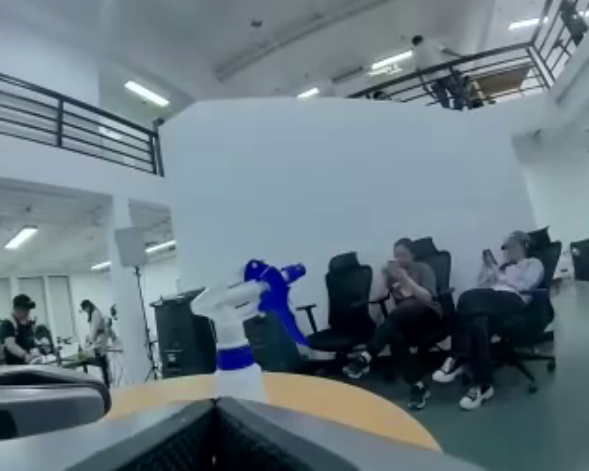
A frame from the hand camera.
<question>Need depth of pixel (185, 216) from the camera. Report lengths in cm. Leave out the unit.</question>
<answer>292</answer>
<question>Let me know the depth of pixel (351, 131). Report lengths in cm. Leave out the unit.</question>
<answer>255</answer>
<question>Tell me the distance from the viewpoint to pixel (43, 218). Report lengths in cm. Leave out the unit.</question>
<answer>261</answer>
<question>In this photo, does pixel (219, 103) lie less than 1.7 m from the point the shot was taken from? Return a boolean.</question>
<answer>false</answer>
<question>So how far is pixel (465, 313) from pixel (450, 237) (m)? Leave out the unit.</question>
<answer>0.76</answer>
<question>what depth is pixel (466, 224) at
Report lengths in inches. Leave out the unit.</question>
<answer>86</answer>
